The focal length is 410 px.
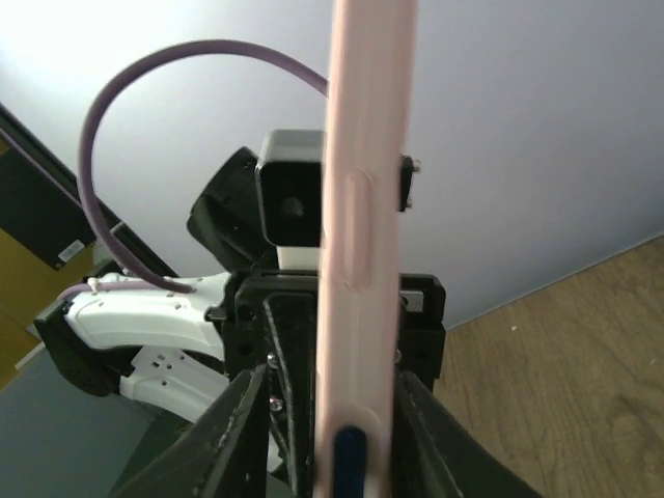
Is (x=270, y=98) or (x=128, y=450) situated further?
(x=128, y=450)

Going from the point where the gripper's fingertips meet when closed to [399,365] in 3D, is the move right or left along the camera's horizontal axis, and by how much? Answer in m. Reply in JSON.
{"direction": "right", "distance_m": 0.032}

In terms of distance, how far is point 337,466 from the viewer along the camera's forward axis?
0.220ft

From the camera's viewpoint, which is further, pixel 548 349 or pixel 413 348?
pixel 548 349

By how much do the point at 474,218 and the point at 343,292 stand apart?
1.994 ft

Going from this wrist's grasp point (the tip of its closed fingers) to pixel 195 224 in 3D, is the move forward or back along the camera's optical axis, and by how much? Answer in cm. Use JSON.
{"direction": "forward", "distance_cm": 16.4}

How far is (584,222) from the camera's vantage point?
60.3cm

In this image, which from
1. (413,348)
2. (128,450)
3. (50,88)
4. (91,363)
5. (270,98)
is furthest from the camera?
(128,450)

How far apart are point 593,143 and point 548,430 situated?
37.9cm

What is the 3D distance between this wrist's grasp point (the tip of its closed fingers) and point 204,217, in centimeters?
17.4

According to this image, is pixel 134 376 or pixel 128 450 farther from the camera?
pixel 128 450

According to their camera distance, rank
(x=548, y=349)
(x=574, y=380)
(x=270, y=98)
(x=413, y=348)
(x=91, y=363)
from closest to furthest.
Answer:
(x=413, y=348) < (x=91, y=363) < (x=574, y=380) < (x=548, y=349) < (x=270, y=98)

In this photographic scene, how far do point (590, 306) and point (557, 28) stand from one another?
0.349 metres

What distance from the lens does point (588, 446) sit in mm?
395

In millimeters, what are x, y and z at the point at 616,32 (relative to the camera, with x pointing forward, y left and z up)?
(481, -344, 260)

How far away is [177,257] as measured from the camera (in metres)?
0.748

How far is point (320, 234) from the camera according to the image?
0.167 metres

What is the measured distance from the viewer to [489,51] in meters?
0.511

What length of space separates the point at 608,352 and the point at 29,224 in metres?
0.998

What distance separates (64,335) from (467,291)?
0.581 metres

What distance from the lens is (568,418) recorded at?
0.429 m

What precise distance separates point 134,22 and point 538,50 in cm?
53.3

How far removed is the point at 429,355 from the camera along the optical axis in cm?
19.2

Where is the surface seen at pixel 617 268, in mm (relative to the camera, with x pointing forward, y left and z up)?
(533, -383, -26)

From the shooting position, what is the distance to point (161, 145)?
63.7 cm

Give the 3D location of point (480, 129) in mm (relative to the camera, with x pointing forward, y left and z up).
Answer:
(561, -210, 167)

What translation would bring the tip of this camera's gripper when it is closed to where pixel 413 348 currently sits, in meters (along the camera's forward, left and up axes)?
(0.097, -0.038, -0.013)
